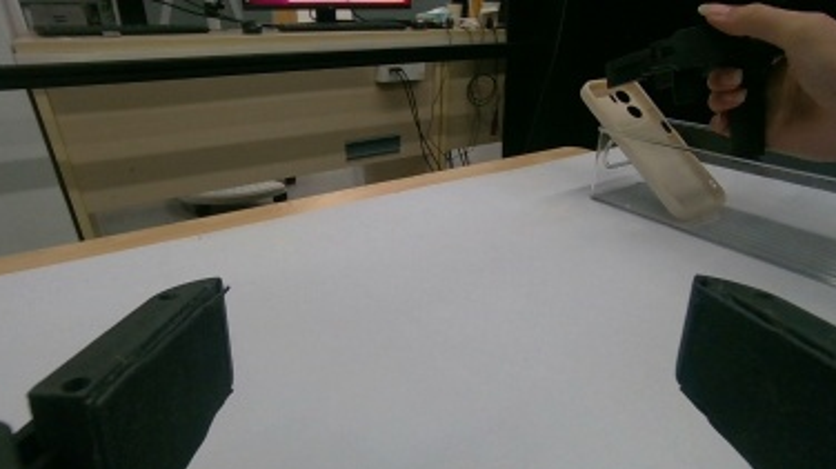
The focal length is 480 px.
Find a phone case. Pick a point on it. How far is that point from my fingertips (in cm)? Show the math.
Where the fingertips would meet: at (442, 298), depth ≈ 11.4 cm
Phone case: at (683, 183), depth ≈ 46.0 cm
Forward = object depth − fingertip depth = 46.0 − 11.4 = 34.6 cm
Right of the fingertips ≈ 26.1 cm
Down from the fingertips ≈ -8.7 cm
Straight-line distance = √(forward² + right² + down²) = √(34.6² + 26.1² + (-8.7)²) = 44.2 cm
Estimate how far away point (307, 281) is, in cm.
35.2
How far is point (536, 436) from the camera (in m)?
0.22
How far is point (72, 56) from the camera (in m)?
1.12
